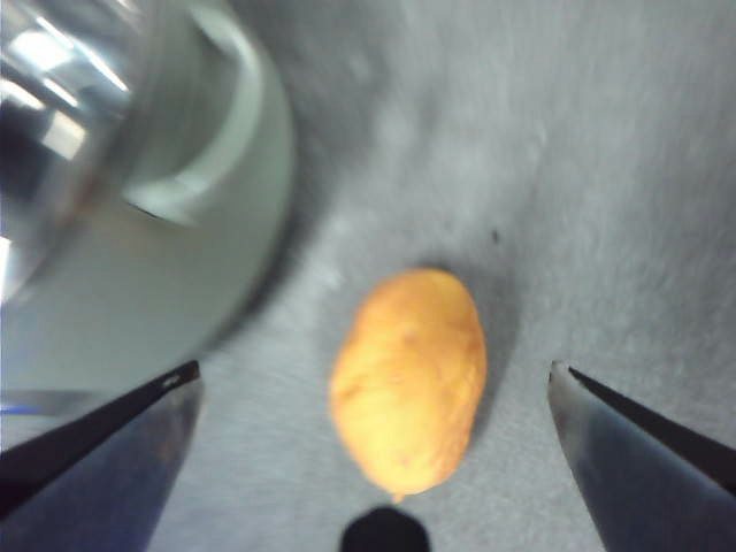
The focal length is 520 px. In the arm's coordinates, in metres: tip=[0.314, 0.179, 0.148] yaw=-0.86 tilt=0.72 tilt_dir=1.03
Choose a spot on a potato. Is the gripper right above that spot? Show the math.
Potato: pixel (407, 378)
Going straight down, the gripper lands at: (422, 394)
Offset right in the picture ~ -0.005 m
Offset up in the picture ~ 0.006 m
Picture right, in the arm's axes = (cos(yaw), sin(yaw)) = (cos(-0.86), sin(-0.86)) = (0.652, -0.758)
Picture up, in the arm's axes = (-sin(yaw), cos(yaw)) = (0.758, 0.652)
Move = offset right * picture right + offset up * picture up = -0.005 * (0.652, -0.758) + 0.006 * (0.758, 0.652) = (0.001, 0.008) m
Goal = tip + move = (0.314, 0.179) + (0.001, 0.008) = (0.315, 0.187) m
Distance to move = sqrt(0.001**2 + 0.008**2) = 0.008 m
Lined up (within 0.02 m)? 0.008 < 0.02, so yes
